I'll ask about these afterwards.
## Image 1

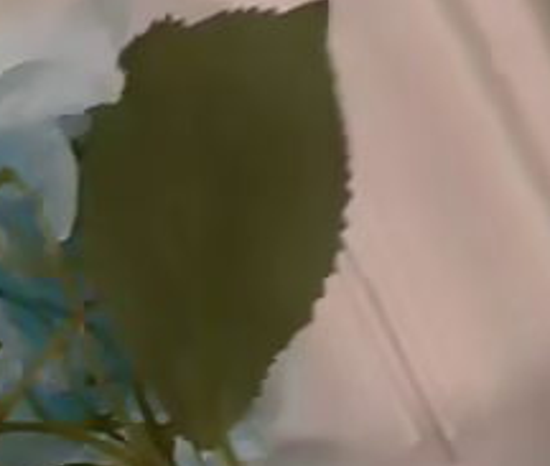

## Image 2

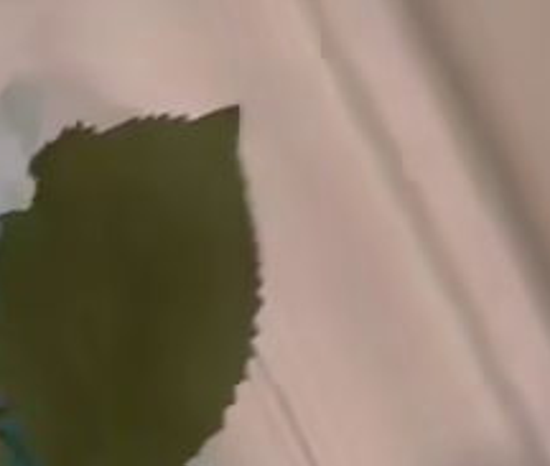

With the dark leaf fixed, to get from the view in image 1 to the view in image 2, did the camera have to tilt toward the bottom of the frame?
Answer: no
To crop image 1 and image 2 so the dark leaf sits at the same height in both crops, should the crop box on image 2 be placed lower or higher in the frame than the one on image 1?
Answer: lower
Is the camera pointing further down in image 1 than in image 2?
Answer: yes
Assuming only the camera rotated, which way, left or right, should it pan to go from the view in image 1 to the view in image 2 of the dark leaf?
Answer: right
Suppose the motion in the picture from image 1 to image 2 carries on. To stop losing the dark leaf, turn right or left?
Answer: left
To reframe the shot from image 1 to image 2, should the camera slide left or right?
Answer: right
